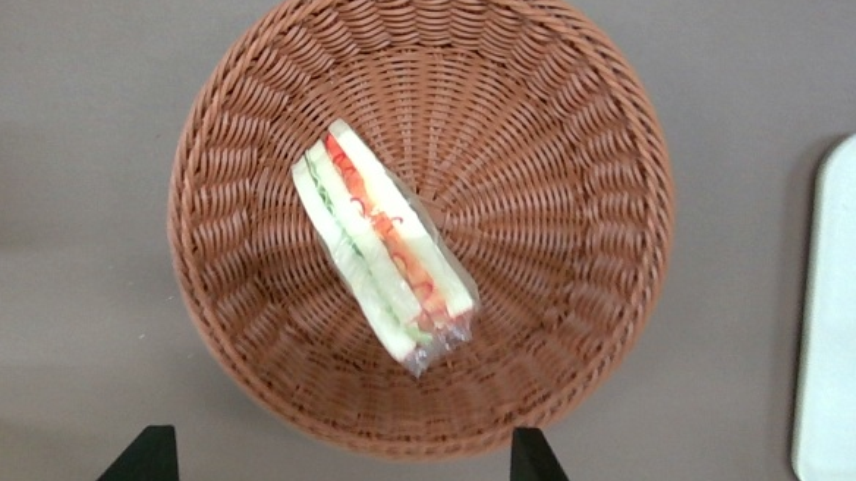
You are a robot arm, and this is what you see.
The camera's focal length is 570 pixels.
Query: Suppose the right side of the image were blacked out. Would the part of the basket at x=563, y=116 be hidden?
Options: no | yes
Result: yes
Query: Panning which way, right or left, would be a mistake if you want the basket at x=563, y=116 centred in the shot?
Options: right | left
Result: left
